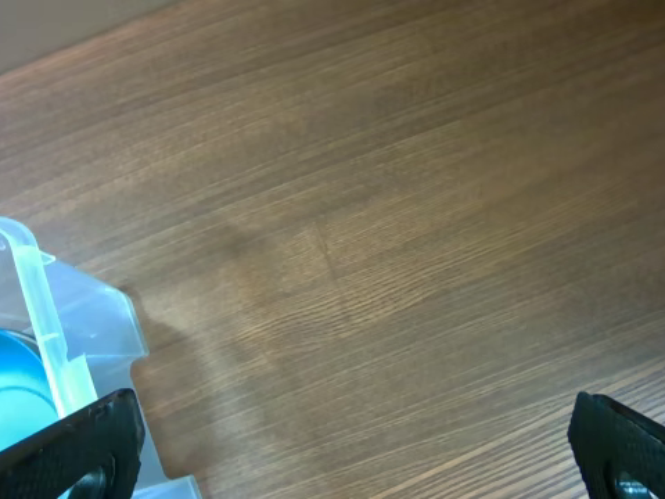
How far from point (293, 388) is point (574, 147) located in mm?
322

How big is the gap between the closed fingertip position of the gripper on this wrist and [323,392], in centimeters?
27.9

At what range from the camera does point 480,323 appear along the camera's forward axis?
0.358 metres

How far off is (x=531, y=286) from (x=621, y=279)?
7.4 cm

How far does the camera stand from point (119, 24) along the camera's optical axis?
1.588 ft

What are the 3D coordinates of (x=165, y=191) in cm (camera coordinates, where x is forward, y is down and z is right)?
(42.7, -5.3, -15.3)

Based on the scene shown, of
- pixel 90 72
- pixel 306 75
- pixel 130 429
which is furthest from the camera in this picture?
pixel 90 72

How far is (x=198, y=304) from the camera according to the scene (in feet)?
1.295

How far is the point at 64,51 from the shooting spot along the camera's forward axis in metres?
0.485

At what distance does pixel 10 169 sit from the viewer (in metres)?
0.456

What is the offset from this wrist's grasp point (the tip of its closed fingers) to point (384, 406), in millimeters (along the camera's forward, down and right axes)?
(257, 89, 34)

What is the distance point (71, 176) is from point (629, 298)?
0.511 m

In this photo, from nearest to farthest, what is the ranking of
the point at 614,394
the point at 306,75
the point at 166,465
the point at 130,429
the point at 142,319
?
the point at 130,429 → the point at 614,394 → the point at 166,465 → the point at 142,319 → the point at 306,75

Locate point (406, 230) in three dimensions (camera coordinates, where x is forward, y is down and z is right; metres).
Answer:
(0.387, -0.016, 0.065)

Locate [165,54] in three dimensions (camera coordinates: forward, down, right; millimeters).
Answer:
(469, -198, -169)

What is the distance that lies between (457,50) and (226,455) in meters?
0.416

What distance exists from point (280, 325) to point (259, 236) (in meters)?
0.081

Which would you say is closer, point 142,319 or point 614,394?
point 614,394

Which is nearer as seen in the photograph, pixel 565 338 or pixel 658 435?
pixel 658 435

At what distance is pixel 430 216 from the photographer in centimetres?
38.8

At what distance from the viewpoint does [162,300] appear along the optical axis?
1.313 feet

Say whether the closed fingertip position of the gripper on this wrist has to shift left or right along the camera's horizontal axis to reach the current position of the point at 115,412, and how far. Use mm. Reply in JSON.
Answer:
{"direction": "left", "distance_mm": 48}

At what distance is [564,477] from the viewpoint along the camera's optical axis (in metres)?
0.320

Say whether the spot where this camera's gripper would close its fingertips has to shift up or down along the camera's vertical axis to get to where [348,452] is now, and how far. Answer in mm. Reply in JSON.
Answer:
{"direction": "down", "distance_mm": 122}

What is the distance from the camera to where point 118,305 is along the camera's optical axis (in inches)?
14.96

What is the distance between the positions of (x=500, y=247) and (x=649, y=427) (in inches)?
12.48

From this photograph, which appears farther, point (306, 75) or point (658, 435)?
point (306, 75)
